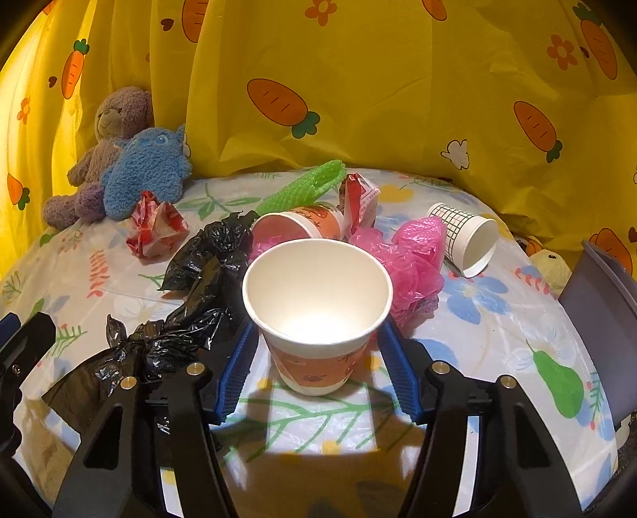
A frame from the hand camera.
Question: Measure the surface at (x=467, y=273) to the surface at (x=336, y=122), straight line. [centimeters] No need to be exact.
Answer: 35

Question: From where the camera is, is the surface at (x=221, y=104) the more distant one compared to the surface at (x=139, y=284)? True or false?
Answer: true

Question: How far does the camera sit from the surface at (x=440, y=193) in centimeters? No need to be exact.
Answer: 37

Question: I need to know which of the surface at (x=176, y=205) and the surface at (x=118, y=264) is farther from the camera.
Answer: surface at (x=176, y=205)

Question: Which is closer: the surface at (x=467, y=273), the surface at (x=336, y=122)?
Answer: surface at (x=467, y=273)

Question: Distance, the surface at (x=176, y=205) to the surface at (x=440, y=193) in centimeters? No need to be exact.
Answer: 45

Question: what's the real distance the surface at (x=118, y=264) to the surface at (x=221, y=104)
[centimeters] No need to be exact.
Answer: 30

